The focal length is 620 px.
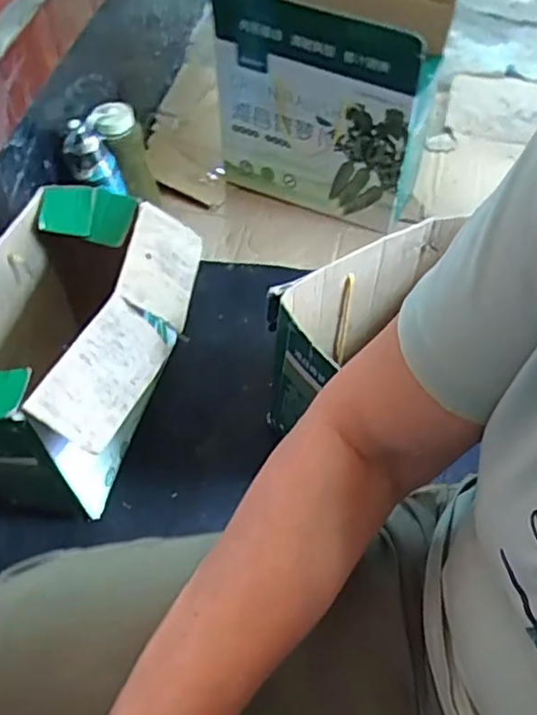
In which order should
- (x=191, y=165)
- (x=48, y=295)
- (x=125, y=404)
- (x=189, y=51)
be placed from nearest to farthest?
(x=125, y=404) → (x=48, y=295) → (x=191, y=165) → (x=189, y=51)

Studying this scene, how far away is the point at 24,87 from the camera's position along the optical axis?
0.837 m

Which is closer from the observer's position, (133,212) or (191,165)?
(133,212)

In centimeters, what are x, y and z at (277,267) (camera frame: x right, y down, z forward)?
(1.7, -15.8, 115.0)

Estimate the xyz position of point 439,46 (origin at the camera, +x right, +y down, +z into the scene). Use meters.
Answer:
(0.257, -0.460, 0.981)

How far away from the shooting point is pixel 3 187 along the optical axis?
0.897 metres

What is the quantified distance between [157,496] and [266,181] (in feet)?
2.160

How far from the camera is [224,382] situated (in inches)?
38.70

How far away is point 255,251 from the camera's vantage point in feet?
3.886

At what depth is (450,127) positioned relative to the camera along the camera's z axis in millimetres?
1345

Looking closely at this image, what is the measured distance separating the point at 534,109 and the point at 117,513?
120.9 cm

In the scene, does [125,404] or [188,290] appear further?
[188,290]

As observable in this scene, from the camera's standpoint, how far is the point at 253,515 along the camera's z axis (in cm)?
34.4

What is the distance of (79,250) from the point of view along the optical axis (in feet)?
2.816

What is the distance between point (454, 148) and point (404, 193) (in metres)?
0.189

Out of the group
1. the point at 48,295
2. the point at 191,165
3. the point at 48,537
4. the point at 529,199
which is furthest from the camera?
the point at 191,165

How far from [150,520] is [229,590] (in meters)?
0.539

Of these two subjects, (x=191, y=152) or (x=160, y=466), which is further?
(x=191, y=152)

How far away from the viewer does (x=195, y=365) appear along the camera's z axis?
98.6 cm

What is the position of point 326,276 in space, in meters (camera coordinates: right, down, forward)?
(0.068, -0.092, 0.741)

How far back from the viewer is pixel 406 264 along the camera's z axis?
2.656 feet

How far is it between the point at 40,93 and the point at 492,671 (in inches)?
35.35

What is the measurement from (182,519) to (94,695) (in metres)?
0.516
